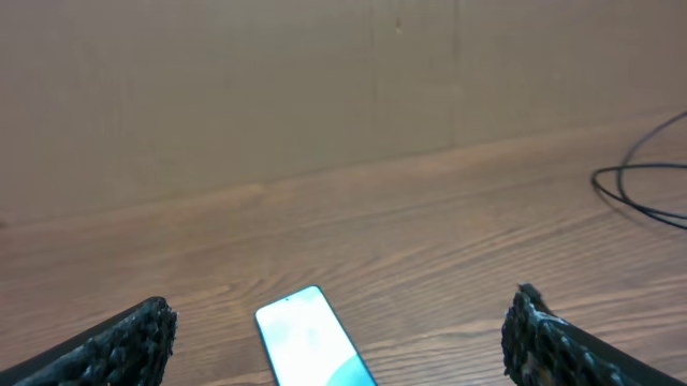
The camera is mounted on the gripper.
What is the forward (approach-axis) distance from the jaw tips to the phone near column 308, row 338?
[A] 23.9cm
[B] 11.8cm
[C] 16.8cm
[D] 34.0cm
[C]
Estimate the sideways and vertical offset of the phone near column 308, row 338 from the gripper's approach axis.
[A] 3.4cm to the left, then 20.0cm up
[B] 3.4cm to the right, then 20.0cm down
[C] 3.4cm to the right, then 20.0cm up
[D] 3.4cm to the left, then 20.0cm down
[D]
